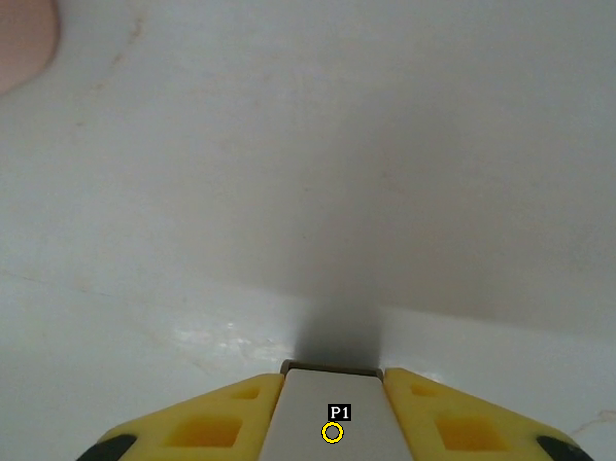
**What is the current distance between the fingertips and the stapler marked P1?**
It's 3.1 centimeters.

